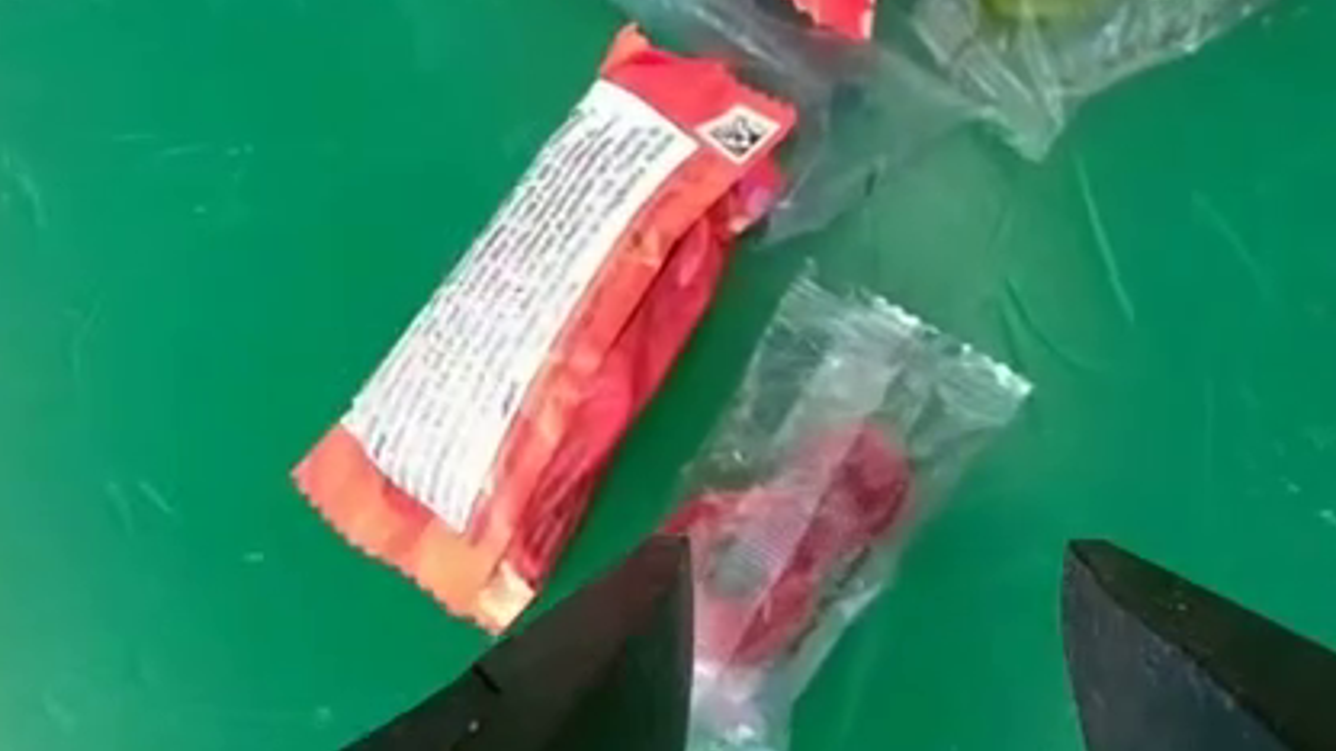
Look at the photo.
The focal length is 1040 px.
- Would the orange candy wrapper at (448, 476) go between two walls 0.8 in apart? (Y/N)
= N
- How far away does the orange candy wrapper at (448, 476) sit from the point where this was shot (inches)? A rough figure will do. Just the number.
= 6
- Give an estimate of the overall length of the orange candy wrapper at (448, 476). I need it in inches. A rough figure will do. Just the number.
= 3
